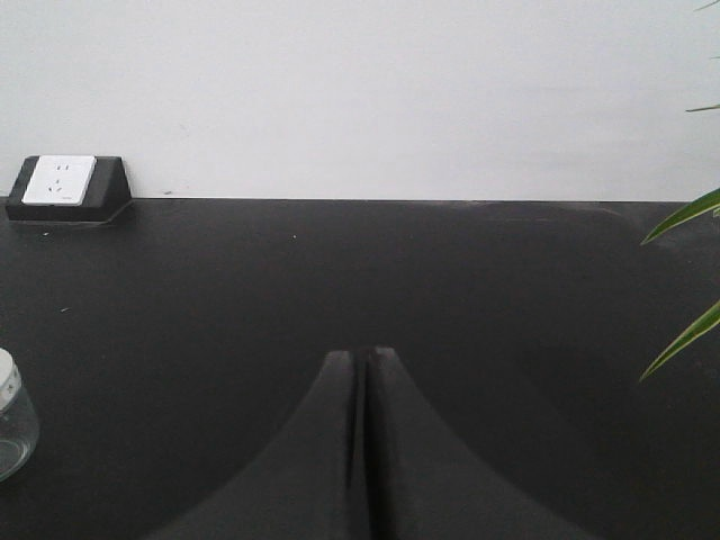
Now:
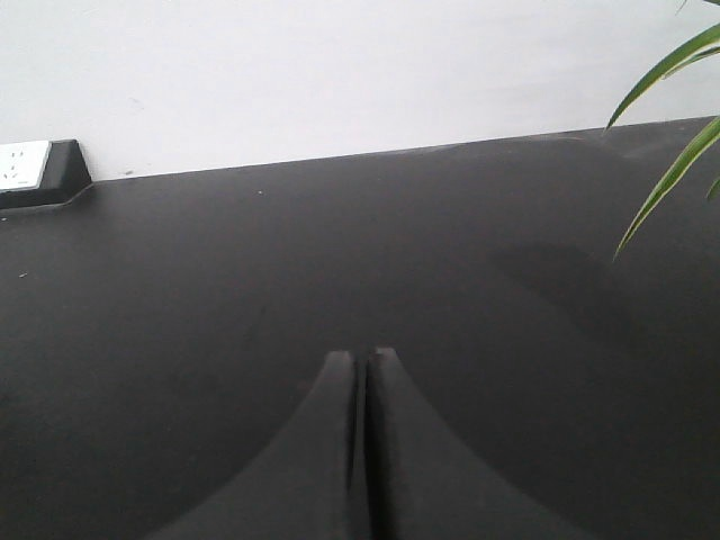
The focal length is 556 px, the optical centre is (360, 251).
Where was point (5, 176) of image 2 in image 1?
[49, 189]
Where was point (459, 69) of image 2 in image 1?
[503, 131]
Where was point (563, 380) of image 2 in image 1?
[575, 523]
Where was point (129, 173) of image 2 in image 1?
[168, 194]
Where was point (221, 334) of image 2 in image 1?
[250, 413]
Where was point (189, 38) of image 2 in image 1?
[241, 75]
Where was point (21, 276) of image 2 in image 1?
[62, 309]
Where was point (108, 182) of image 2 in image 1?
[147, 201]
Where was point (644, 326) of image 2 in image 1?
[659, 468]
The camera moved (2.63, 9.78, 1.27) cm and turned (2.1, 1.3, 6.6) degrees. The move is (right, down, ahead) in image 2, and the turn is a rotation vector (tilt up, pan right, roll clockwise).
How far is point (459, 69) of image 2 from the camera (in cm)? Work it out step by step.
Same point in image 1: (503, 131)
Lens distortion: small
With the camera's turn undone = (503, 131) rotated by (-2.1, -1.3, -6.6) degrees = (475, 138)
Disparity in y = 138 − 69 = 69 px
Pixels from centre = 138 − 251 = -113 px
Depth = (focal length × move down − pixels from centre × move ahead) / disparity = (556 × 9.78 − (-113) × 1.27) / 69 = (5437.68 − (-143.51)) / 69 = 5581.19 / 69 = 80.9 cm
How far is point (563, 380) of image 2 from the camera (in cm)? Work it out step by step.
Same point in image 1: (575, 523)
Lens distortion: small
With the camera's turn undone = (575, 523) rotated by (-2.1, -1.3, -6.6) degrees = (596, 520)
Disparity in y = 520 − 380 = 140 px
Pixels from centre = 520 − 251 = 269 px
Depth = (focal length × move down − pixels from centre × move ahead) / disparity = (556 × 9.78 − 269 × 1.27) / 140 = (5437.68 − 341.63) / 140 = 5096.05 / 140 = 36.4 cm
